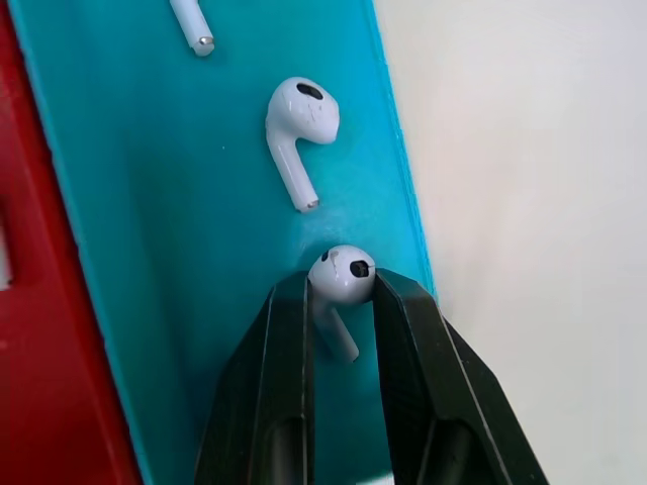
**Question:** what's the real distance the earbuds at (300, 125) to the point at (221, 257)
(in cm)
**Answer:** about 4.0 centimeters

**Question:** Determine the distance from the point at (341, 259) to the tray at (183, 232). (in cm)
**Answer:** about 4.4 centimeters

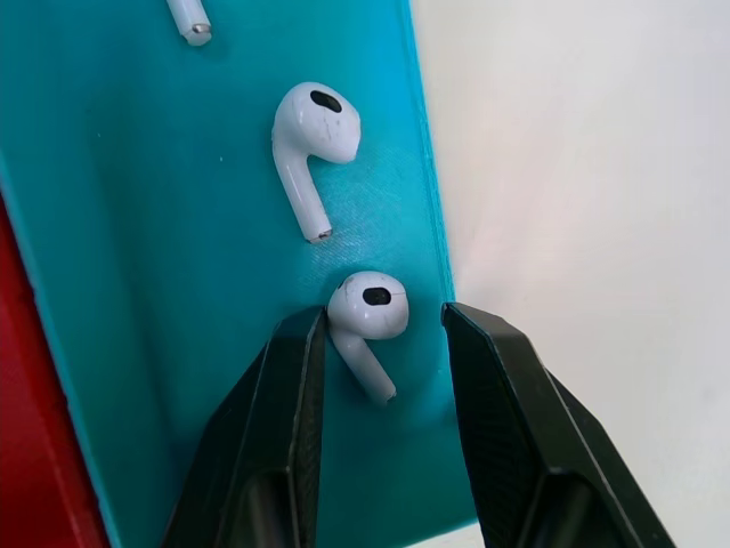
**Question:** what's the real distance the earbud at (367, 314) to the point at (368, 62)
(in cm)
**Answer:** about 5.9 centimeters

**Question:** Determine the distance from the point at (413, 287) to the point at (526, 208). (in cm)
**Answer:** about 4.4 centimeters

